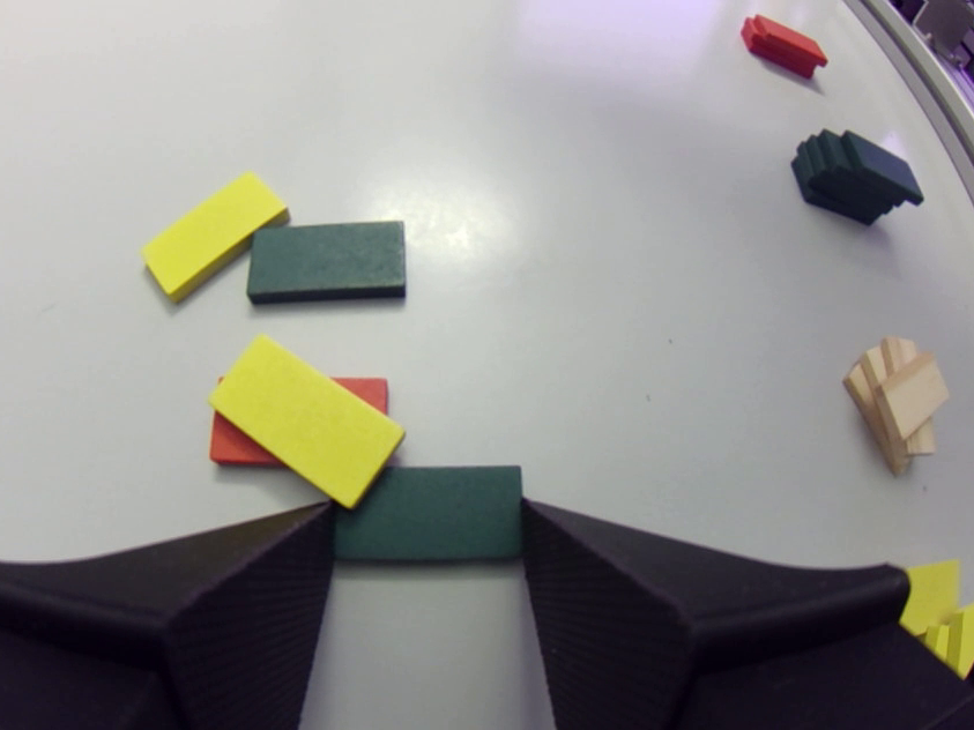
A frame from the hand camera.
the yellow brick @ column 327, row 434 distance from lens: 112 millimetres
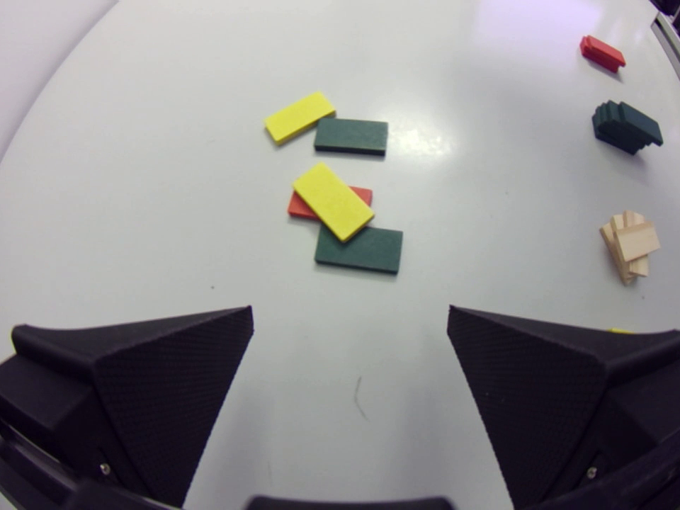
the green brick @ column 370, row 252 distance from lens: 158 millimetres
